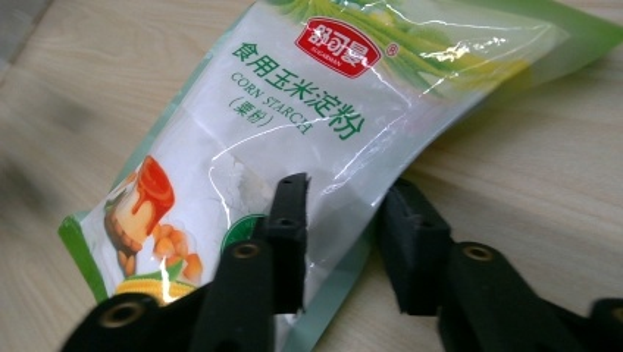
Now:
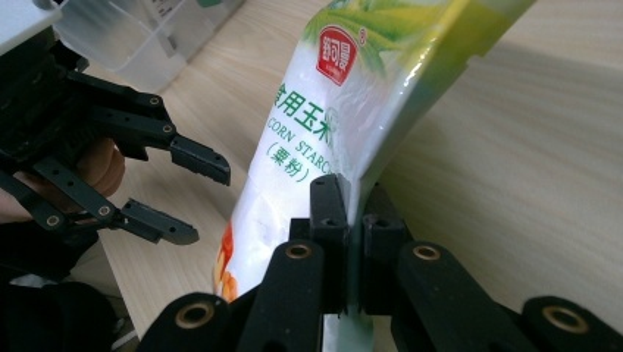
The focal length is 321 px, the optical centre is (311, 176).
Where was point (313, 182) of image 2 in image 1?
moved
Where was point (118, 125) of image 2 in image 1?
out of view
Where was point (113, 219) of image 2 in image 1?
moved
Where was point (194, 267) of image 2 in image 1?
[23, 272]
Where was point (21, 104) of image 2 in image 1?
out of view
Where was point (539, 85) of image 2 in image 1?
out of view
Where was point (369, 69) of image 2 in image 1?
moved
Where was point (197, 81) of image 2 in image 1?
[22, 80]
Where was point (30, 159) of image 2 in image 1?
out of view
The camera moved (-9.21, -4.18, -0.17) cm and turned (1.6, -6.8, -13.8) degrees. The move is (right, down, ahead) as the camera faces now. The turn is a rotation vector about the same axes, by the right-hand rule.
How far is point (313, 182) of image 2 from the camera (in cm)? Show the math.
Match in image 1: it moved, so can't triangulate
Estimated depth ≈ 10.3 cm
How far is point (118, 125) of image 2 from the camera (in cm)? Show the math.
Match in image 1: out of view, so can't triangulate
Estimated depth ≈ 19.2 cm
